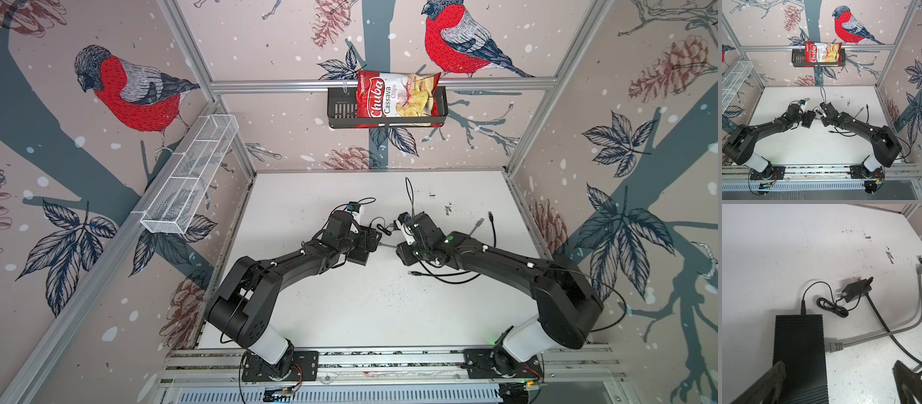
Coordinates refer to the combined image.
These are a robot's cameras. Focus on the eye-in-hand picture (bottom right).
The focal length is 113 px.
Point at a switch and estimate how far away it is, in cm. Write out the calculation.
Pixel: (800, 351)
Endpoints: (772, 361), (825, 357)
Size in pixels = sqrt((825 - 772)^2 + (361 - 357)^2) = 53 px
Real size: about 6.5 cm
Depth = focal length * real size / size in pixels = 113 * 6.5 / 53 = 13.9 cm
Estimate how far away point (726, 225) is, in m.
0.201
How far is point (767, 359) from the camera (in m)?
0.153
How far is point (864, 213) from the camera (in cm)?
41.1
